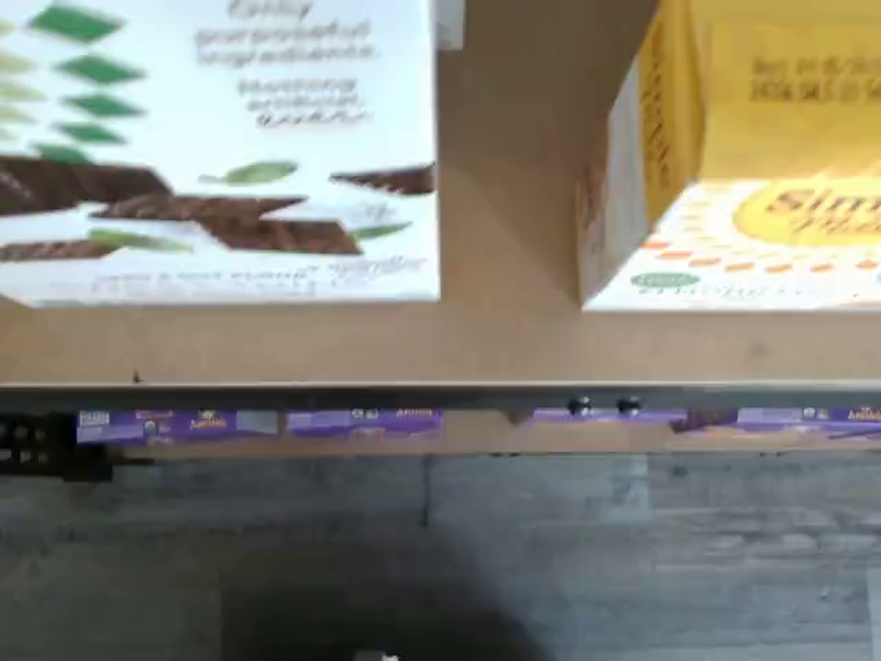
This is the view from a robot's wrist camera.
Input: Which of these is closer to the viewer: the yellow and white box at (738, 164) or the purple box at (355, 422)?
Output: the yellow and white box
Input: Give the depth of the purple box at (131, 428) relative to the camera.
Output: 29.0 inches
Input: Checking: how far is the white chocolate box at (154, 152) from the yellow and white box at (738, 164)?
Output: 4.4 inches
